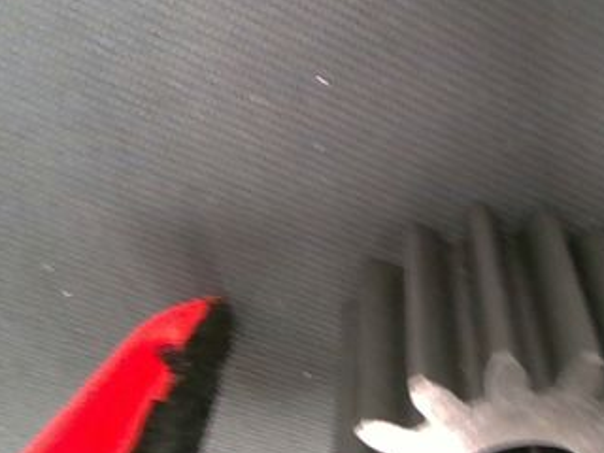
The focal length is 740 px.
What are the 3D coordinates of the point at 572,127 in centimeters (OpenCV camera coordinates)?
(3.1, -1.1, 8.0)

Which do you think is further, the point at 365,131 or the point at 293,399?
the point at 293,399

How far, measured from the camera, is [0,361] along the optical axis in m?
0.112

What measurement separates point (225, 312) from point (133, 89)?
0.105 feet

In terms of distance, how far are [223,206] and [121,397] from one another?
2.5cm

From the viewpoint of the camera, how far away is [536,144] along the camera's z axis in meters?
0.082

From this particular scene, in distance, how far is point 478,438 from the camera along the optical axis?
0.075 meters

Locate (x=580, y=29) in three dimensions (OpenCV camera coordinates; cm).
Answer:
(2.9, -2.1, 7.3)

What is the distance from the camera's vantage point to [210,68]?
0.080m

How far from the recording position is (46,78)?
0.083m

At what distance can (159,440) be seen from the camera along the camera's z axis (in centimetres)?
7.9

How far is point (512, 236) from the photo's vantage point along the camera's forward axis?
0.090 metres

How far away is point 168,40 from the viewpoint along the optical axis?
0.078 meters

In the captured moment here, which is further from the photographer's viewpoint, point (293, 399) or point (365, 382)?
point (293, 399)

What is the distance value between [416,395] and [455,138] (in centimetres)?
2.9

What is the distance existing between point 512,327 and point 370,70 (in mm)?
31

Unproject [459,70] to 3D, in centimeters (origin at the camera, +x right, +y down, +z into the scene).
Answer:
(1.7, -1.7, 7.7)

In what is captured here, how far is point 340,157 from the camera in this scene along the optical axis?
8.6 centimetres

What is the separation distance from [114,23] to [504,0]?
4.0cm

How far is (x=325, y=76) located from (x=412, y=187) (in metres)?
0.018
